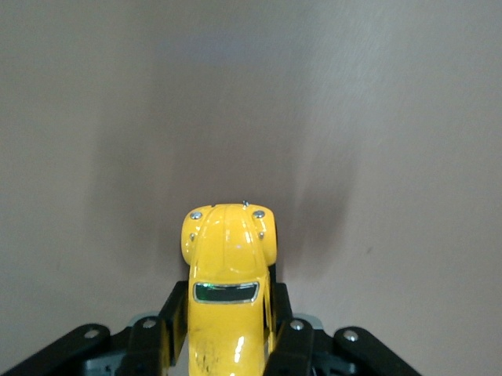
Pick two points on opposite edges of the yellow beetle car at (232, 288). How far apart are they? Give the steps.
Real size ≈ 3.6 cm
Opposite edges: (188, 288), (270, 288)
Size in pixels = 270 - 188 = 82 px
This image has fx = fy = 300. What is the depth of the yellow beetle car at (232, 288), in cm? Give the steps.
Depth = focal length × real size / size in pixels = 300 × 3.6 / 82 = 13.2 cm
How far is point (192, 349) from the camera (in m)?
0.128
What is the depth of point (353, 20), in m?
0.153
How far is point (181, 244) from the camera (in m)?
0.147
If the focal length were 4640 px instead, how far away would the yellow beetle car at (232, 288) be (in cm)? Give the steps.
Depth = focal length × real size / size in pixels = 4640 × 3.6 / 82 = 203.7 cm
